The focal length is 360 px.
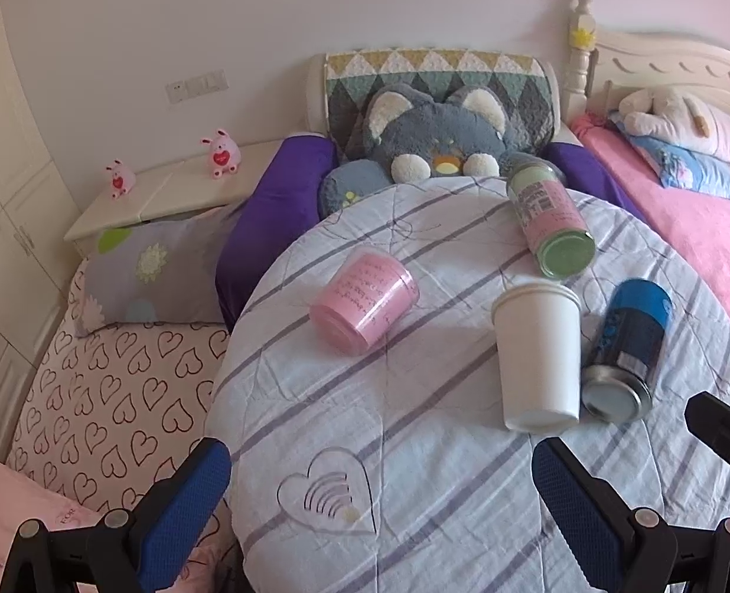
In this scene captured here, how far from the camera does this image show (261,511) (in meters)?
0.209

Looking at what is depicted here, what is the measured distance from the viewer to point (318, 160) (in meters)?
0.891

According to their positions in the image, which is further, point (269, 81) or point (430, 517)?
point (269, 81)

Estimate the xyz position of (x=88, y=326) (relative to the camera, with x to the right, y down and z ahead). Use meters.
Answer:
(-0.902, 0.067, 0.933)

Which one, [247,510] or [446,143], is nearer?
[247,510]

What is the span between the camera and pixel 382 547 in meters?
0.186

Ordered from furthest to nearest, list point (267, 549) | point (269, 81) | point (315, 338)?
point (269, 81) → point (315, 338) → point (267, 549)

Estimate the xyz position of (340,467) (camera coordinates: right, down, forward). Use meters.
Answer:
(-0.017, 0.114, 0.226)

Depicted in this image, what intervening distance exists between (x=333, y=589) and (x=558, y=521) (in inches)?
6.56

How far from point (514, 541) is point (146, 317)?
104.5 centimetres

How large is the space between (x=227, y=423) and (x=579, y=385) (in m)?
0.261

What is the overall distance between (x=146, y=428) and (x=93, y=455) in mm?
194

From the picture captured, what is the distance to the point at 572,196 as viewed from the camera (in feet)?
1.397

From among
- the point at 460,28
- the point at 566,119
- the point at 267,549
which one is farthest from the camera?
the point at 566,119

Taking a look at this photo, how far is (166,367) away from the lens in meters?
0.823

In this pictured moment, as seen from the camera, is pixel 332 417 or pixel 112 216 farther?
pixel 112 216

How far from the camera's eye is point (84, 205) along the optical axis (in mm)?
1421

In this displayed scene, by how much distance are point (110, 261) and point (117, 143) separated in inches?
26.52

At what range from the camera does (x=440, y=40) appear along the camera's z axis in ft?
3.052

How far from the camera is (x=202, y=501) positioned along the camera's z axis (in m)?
0.082

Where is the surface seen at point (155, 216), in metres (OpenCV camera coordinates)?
(-0.690, -0.279, 1.042)

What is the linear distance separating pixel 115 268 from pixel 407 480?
1081 mm

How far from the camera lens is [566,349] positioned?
0.214 m
